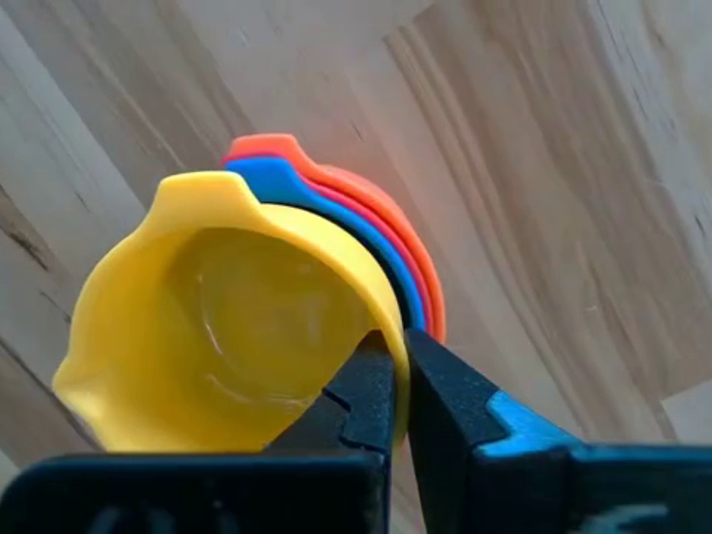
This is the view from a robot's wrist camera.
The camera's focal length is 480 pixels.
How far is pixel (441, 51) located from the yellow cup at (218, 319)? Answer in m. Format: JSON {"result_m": 0.111}
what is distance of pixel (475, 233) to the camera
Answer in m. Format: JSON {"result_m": 0.175}
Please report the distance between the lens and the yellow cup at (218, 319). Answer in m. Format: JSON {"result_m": 0.130}
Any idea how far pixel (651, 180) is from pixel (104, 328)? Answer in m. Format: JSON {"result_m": 0.174}
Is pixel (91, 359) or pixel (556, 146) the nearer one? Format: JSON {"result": "pixel (91, 359)"}
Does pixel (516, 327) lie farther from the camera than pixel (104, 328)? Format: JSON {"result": true}
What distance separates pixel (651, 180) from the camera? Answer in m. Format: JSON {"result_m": 0.165}
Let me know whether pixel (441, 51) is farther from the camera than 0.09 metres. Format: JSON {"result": true}
